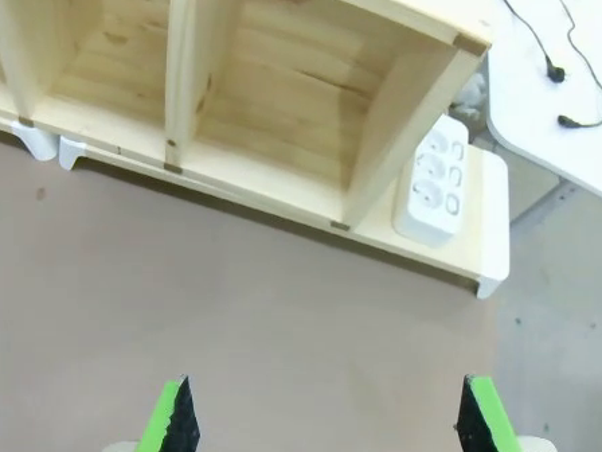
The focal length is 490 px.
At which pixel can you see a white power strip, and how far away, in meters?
(434,180), 0.548 meters

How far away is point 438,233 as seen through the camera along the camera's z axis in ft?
1.729

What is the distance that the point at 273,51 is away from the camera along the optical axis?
1.845 feet

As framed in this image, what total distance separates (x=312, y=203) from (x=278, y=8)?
0.731ft

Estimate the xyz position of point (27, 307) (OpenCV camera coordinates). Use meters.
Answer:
(-0.292, 0.082, 0.455)

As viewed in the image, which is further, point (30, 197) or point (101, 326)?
point (30, 197)

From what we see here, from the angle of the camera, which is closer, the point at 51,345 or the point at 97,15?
the point at 51,345

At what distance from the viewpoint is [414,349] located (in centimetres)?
54.3

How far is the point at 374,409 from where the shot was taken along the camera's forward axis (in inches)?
19.65

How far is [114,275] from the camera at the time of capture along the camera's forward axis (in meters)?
0.497

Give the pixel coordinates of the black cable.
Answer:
(556, 74)

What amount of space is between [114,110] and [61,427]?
0.341 metres

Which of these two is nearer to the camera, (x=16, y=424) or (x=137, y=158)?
(x=16, y=424)

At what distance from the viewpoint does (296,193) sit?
51.7 cm

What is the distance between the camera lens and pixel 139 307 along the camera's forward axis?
488 millimetres

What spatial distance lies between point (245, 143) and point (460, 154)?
0.263m

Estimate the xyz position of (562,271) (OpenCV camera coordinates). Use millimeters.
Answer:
(1110, 179, 1851)

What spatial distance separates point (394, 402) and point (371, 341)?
0.075 metres

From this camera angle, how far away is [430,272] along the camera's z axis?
1.953 feet
